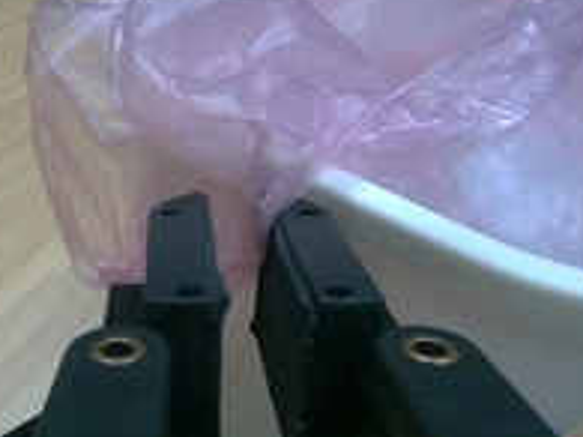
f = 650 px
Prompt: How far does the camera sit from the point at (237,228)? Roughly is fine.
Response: Roughly 11 centimeters from the viewpoint.

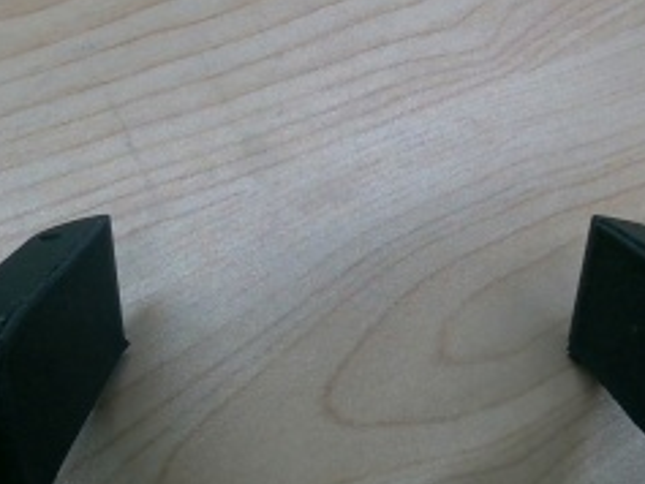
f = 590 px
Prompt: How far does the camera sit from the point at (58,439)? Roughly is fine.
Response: Roughly 7 centimeters from the viewpoint.

